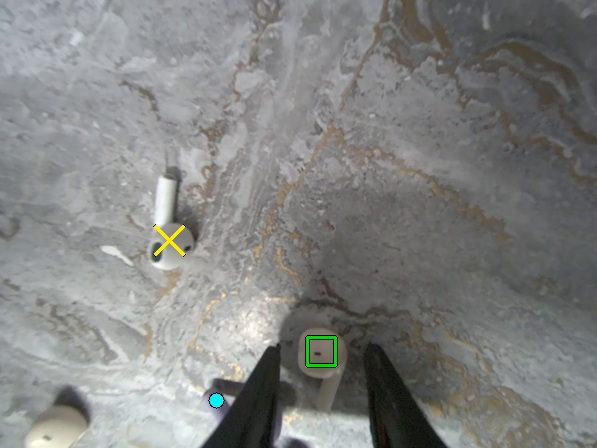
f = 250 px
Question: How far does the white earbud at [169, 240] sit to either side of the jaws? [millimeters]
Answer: Left by 52 mm

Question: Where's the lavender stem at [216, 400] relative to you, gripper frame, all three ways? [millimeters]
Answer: Left by 42 mm, down by 19 mm, back by 2 mm

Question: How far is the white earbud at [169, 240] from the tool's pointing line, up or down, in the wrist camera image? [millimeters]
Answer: Up by 42 mm

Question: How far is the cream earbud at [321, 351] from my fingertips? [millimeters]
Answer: Roughly 3 mm

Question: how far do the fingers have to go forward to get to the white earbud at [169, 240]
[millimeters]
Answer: Roughly 13 mm

